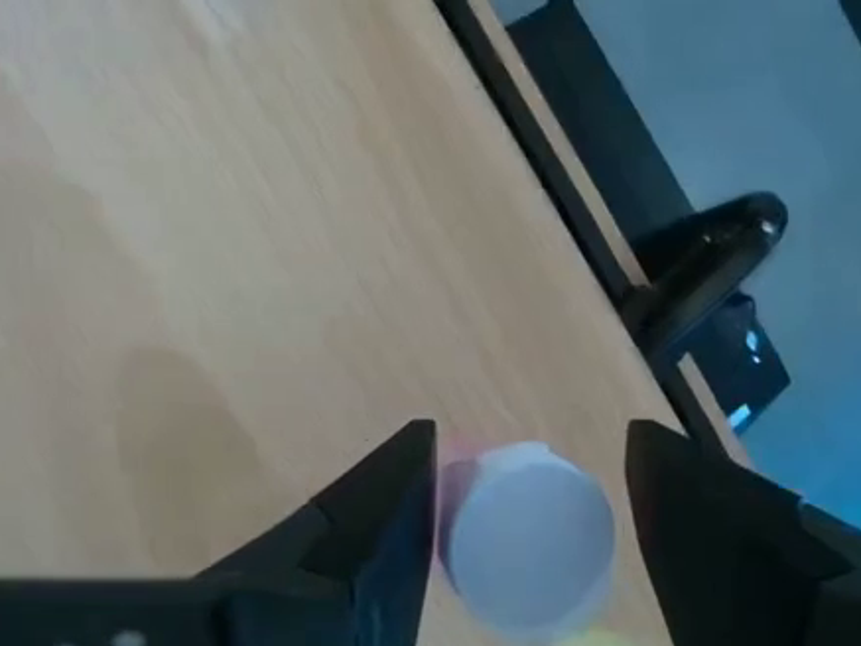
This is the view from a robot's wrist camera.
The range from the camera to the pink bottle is 3.7 inches.
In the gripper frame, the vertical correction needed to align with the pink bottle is 0.1 inches down.
